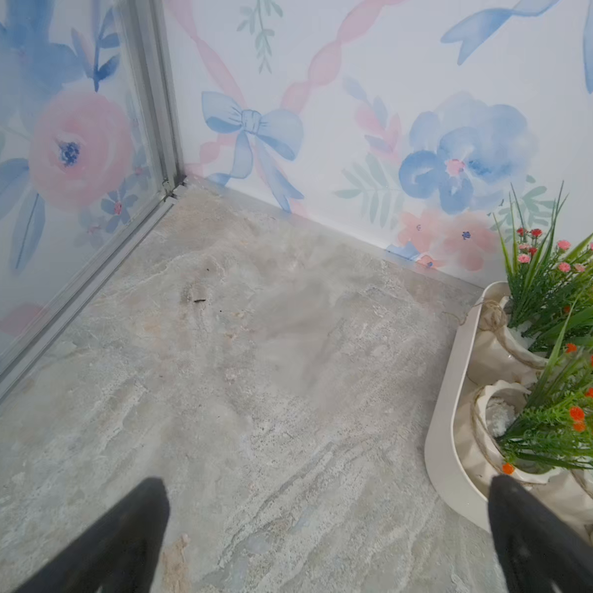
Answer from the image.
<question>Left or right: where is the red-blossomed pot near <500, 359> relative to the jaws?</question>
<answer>right</answer>
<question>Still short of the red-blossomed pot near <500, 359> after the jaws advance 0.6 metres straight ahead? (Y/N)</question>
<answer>N</answer>
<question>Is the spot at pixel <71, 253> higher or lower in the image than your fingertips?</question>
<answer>higher</answer>
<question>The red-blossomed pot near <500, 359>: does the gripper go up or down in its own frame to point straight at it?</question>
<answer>down</answer>
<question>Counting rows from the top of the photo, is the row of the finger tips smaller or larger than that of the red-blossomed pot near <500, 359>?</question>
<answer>larger</answer>
